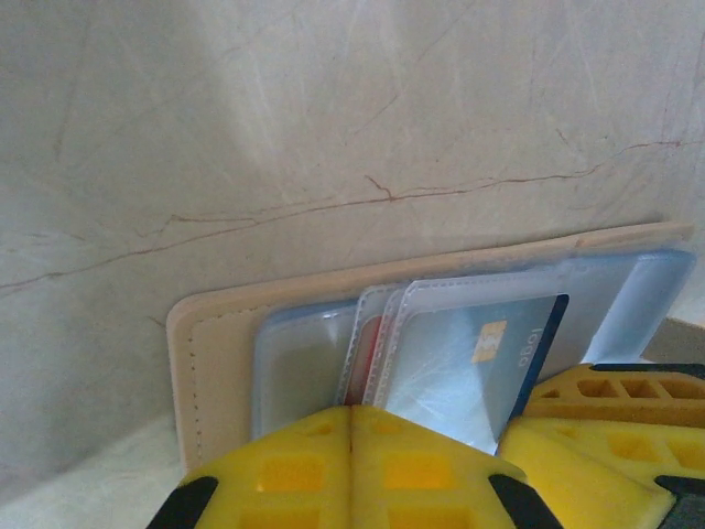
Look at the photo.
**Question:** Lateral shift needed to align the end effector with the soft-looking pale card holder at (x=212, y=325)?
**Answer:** 2.3 cm left

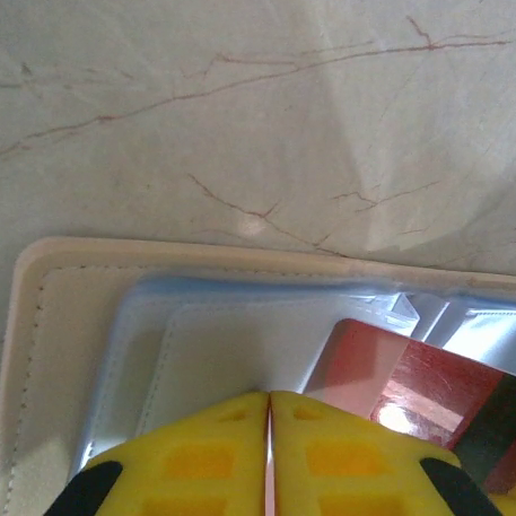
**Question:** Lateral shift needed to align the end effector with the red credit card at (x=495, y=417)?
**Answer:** 4.6 cm right

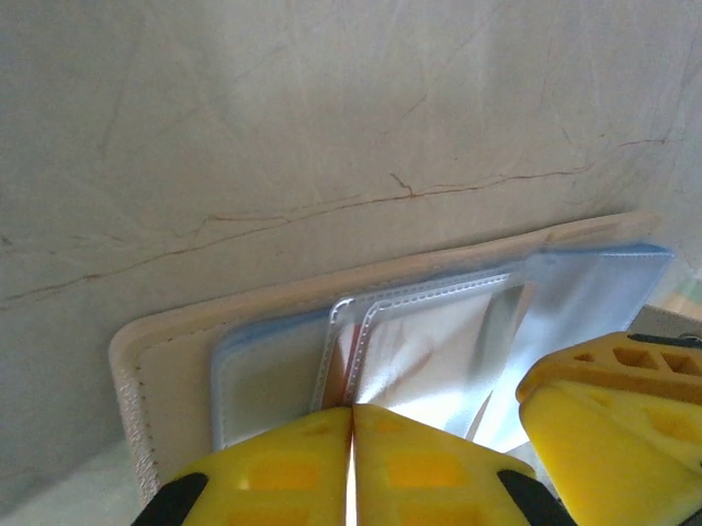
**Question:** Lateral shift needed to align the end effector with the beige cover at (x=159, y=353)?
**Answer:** 3.0 cm left

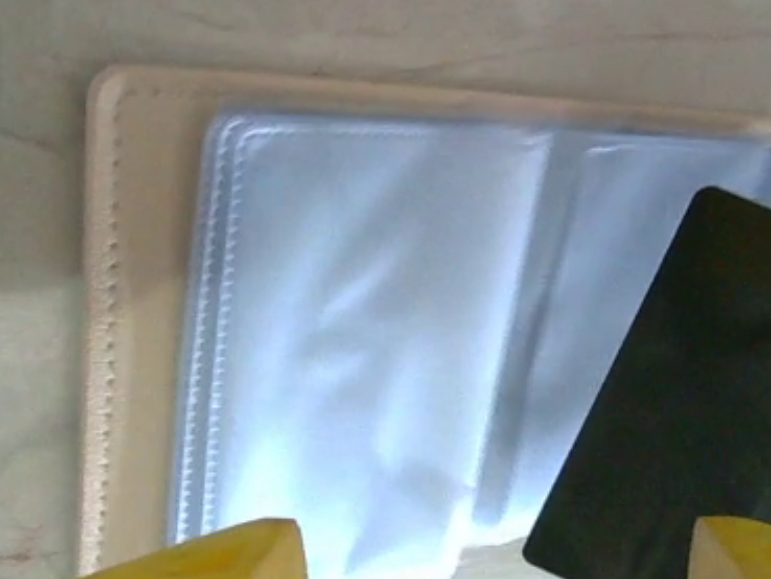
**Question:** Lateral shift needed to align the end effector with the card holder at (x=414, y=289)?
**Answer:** 1.4 cm left

